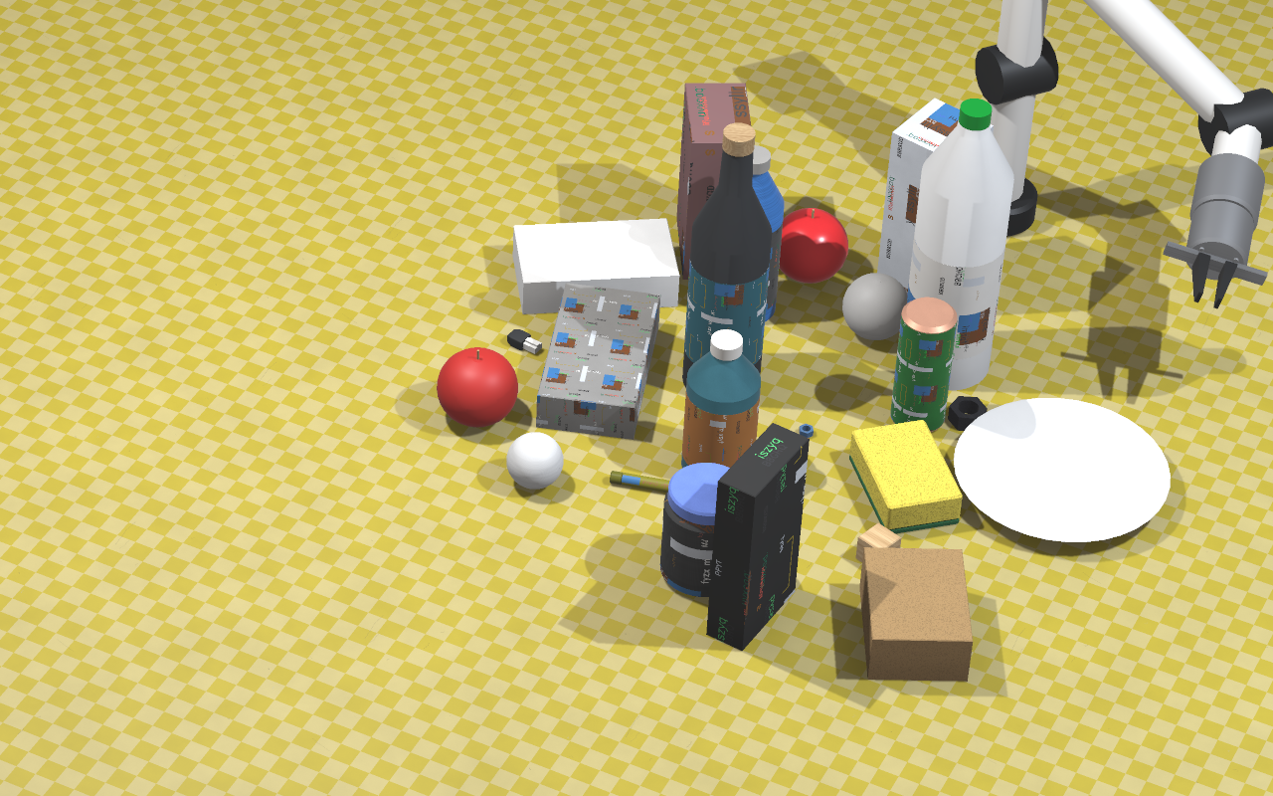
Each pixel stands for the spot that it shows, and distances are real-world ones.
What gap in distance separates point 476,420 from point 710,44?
707mm

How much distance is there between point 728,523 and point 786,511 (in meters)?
0.070

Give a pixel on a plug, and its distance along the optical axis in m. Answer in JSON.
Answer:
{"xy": [523, 341], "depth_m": 3.796}

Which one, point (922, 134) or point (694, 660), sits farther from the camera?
point (922, 134)

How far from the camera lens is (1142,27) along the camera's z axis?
3.753 metres

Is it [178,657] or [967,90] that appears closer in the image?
[178,657]

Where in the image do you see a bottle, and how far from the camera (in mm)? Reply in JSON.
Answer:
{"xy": [720, 403], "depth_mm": 3590}

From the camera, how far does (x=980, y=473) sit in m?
3.675

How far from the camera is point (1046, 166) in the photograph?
160.05 inches

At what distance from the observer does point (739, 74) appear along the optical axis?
416.8 cm

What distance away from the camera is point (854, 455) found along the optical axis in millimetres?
3678

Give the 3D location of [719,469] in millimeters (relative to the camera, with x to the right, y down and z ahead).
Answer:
(76, 65, 3522)

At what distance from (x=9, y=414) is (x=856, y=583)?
0.829 m

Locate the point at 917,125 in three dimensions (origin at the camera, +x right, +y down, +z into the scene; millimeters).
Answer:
(275, -266, 3775)

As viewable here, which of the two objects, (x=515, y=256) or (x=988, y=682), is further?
(x=515, y=256)

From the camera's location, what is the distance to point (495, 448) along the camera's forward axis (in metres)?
3.690

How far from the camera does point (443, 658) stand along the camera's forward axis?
3.471m

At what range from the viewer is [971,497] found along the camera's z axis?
363.4cm

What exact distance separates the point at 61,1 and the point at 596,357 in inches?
33.80
